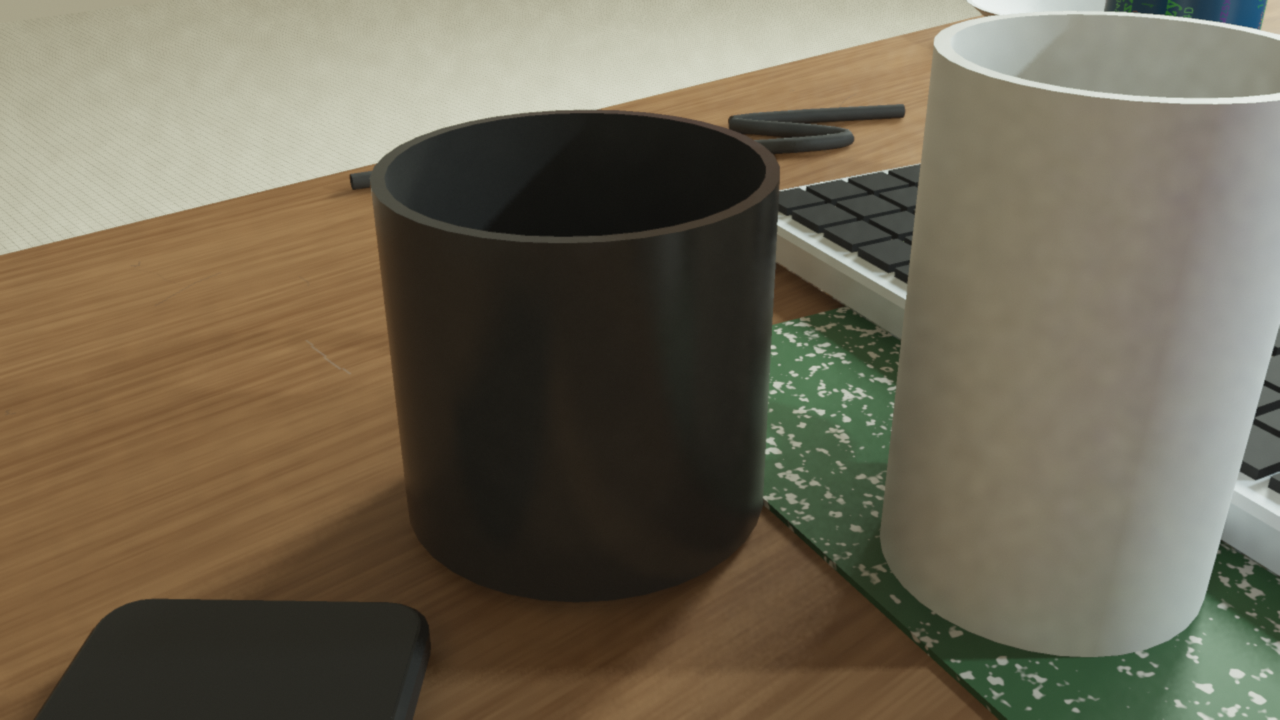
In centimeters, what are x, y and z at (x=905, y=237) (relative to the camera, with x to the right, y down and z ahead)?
(8.8, -4.1, 39.2)

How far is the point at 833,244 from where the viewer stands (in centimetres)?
39.5

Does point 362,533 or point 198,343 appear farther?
point 198,343

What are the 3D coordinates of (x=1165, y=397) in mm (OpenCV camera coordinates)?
(93, 7, 211)

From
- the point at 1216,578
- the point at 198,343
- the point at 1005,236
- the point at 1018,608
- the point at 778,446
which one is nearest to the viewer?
the point at 1005,236

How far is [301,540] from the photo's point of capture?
27.7 centimetres

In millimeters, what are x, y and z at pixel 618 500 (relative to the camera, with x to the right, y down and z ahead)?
(-4, 29, 243)

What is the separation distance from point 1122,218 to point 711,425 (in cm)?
9.0

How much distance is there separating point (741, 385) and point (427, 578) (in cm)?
8.3

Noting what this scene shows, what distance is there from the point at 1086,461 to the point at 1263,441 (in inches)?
3.48

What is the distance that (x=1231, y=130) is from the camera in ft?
0.617

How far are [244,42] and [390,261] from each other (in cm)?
388.9

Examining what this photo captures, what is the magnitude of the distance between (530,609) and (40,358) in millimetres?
197

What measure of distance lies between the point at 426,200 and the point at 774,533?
0.370ft

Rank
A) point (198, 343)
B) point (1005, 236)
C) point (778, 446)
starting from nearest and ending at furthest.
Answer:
point (1005, 236) < point (778, 446) < point (198, 343)

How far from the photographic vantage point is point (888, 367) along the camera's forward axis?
0.348 meters

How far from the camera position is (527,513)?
245 millimetres

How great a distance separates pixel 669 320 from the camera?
228 millimetres

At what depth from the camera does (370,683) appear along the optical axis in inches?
8.81

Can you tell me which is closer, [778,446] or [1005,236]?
[1005,236]

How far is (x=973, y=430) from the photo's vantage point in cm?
22.7

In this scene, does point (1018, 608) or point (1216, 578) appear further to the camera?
point (1216, 578)

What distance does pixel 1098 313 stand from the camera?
0.671 ft
